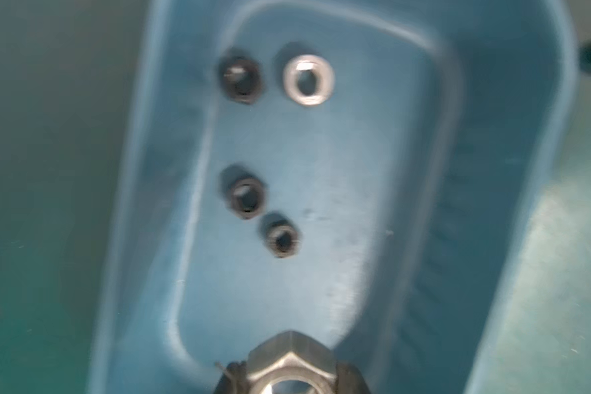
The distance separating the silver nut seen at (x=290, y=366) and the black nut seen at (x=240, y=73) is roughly 14.0 cm.
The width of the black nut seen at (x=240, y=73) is 2.1 cm.
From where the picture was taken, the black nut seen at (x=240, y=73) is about 17.7 cm away.
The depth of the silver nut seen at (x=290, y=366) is 8.3 cm.
